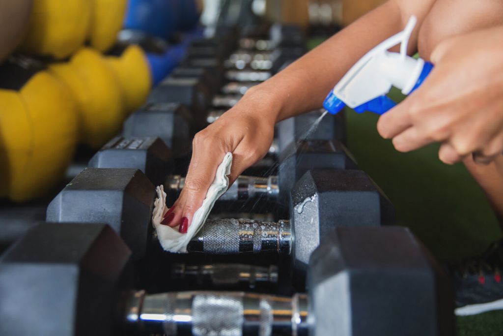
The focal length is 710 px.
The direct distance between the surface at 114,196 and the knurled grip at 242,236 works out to 125 millimeters.
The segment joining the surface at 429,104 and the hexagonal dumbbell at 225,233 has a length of 231 millimeters.
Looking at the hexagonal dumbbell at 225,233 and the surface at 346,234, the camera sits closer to the surface at 346,234.
